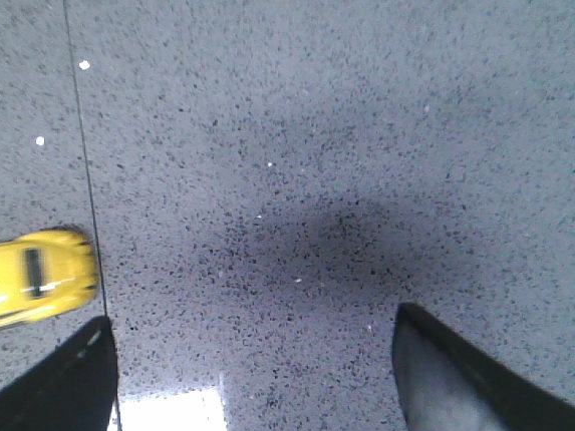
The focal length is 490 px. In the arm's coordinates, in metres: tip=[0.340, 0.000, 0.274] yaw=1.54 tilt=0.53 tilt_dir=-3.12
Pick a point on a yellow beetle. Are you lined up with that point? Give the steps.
Yellow beetle: pixel (34, 277)
Spot straight below the gripper: (269, 320)
Error right in the picture: about -0.120 m
Error up in the picture: about 0.025 m
Picture right, in the arm's axes = (cos(yaw), sin(yaw)) = (cos(1.54), sin(1.54)) = (0.031, 1.000)
Picture up, in the arm's axes = (-sin(yaw), cos(yaw)) = (-1.000, 0.031)
Move = error right * picture right + error up * picture up = -0.120 * (0.031, 1.000) + 0.025 * (-1.000, 0.031) = (-0.029, -0.119) m
Goal = tip + move = (0.340, 0.000) + (-0.029, -0.119) = (0.311, -0.119) m
Distance to move = sqrt((-0.029)^2 + (-0.119)^2) = 0.122 m
Lined up (within 0.02 m)? 0.122 >= 0.02, so no
